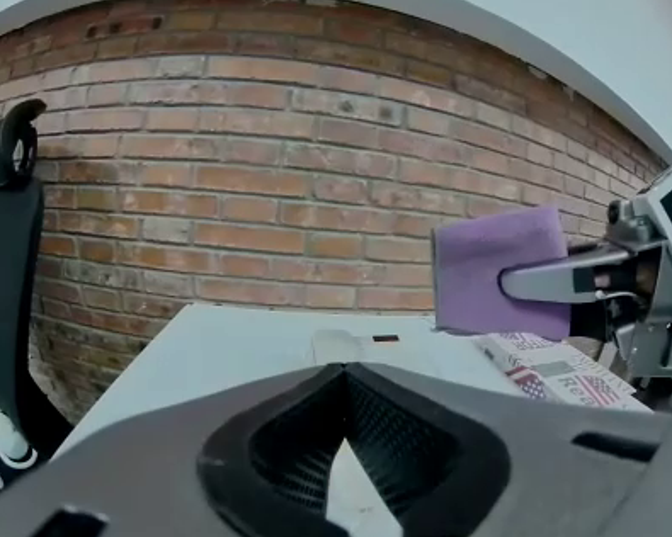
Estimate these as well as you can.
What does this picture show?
A close gripper with black ridged fingers points toward a white table in front of a brick wall, while another gripper on the right holds a purple cloth above a printed item with flag designs.
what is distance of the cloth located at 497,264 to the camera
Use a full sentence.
The cloth located at 497,264 lies at roughly 19.9cm from the camera.
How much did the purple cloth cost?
Can't tell from the photo.
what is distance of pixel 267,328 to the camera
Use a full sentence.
The estimated depth of pixel 267,328 from the camera is 48.9cm.
